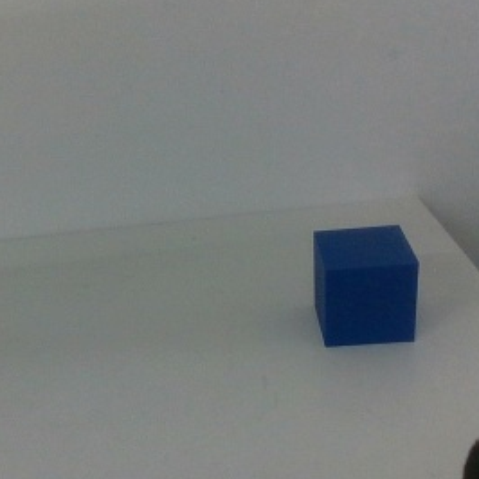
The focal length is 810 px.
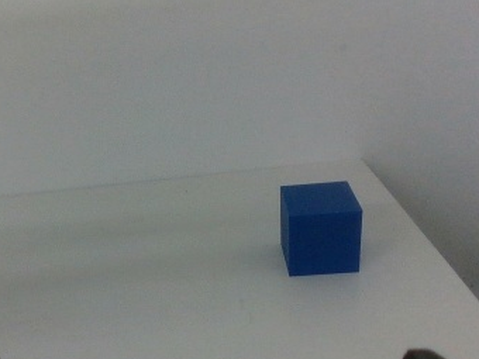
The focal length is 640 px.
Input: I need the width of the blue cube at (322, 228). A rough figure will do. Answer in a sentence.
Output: From the image, the width of the blue cube at (322, 228) is estimated at 5 cm.
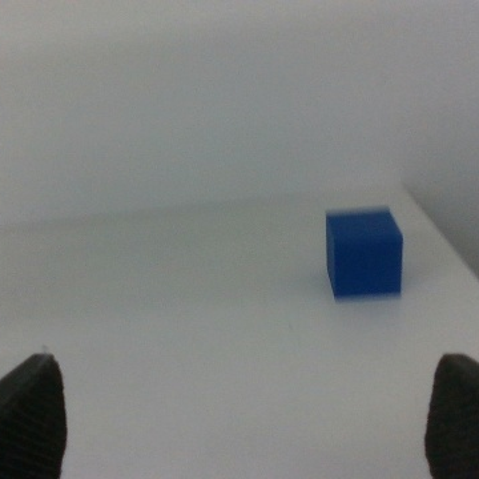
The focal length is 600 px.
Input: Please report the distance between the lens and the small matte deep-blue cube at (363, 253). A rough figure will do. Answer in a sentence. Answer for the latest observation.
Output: The distance from the camera to the small matte deep-blue cube at (363, 253) is 44 cm.
